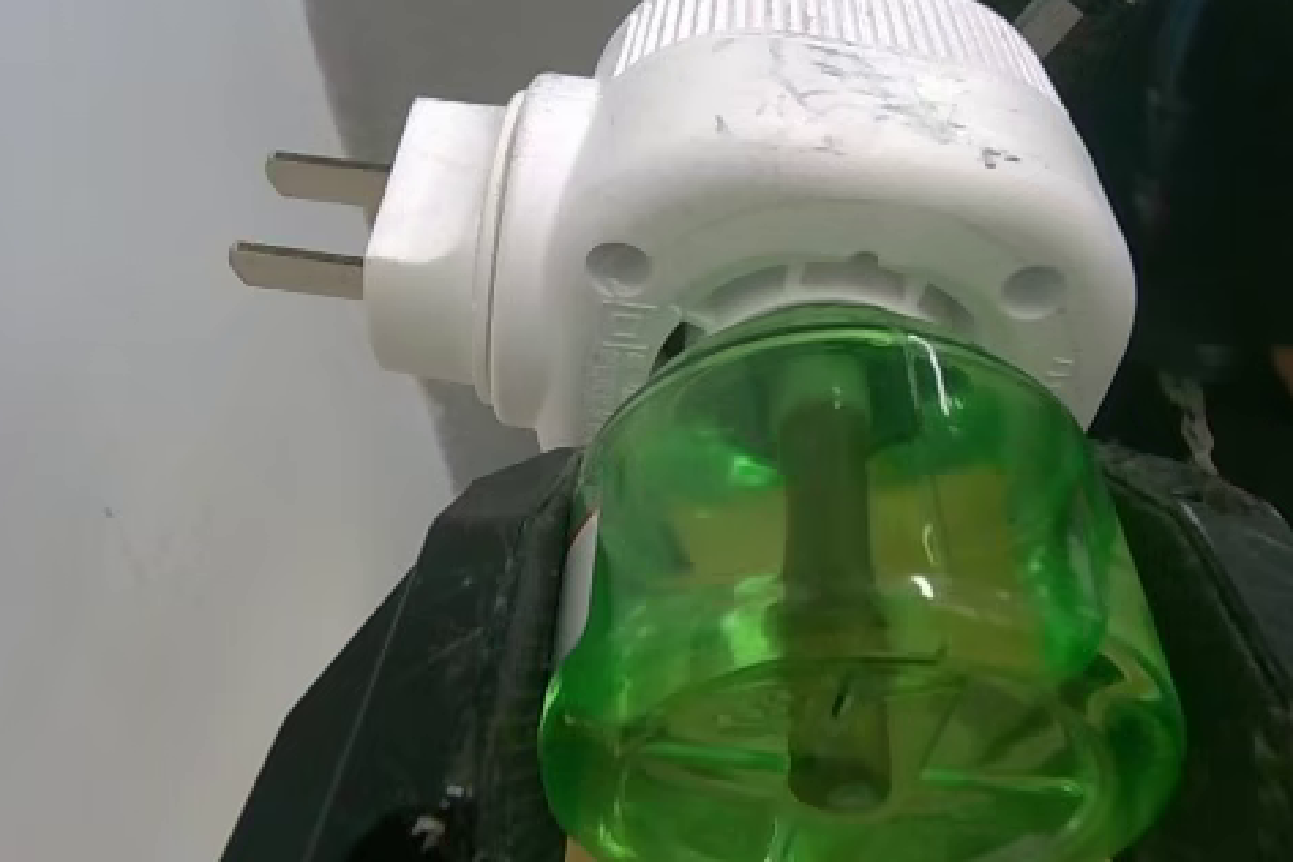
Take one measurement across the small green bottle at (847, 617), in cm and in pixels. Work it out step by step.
Real size ≈ 3.9 cm
Edges: (565, 573), (1163, 667)
Size in the image = √((1163 - 565)² + (667 - 573)²) = 605 px
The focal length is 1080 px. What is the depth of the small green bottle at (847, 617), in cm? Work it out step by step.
Depth = focal length · real size / size in the image = 1080 · 3.9 / 605 = 7.0 cm
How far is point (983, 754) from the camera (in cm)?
7.1
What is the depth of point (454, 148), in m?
0.108
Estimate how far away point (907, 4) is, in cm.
10.7
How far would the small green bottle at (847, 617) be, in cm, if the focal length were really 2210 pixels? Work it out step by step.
Depth = focal length · real size / size in the image = 2210 · 3.9 / 605 = 14.2 cm
